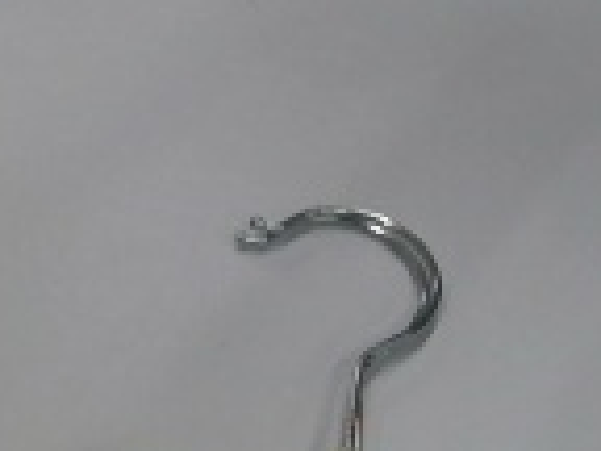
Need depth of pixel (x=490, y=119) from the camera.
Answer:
29.7 cm
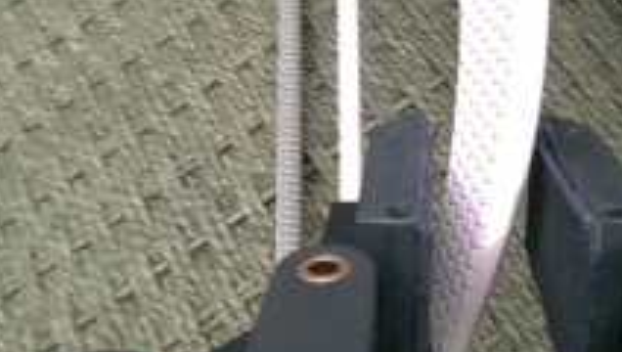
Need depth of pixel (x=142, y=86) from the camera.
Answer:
22.9 cm
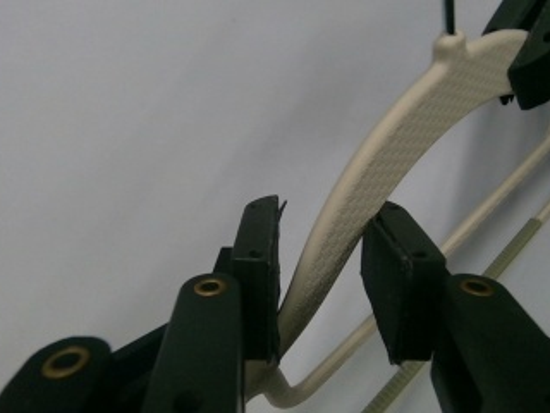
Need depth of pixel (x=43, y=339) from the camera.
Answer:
19.2 cm
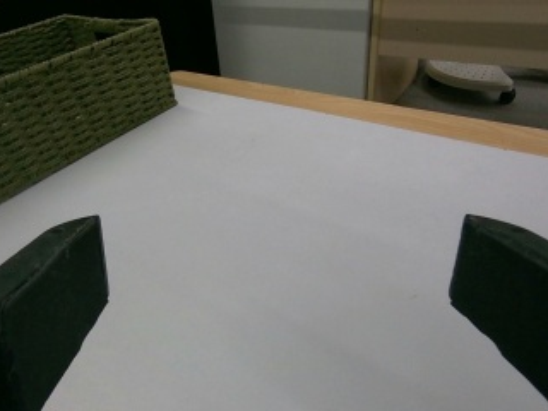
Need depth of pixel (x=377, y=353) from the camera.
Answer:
23.3 cm
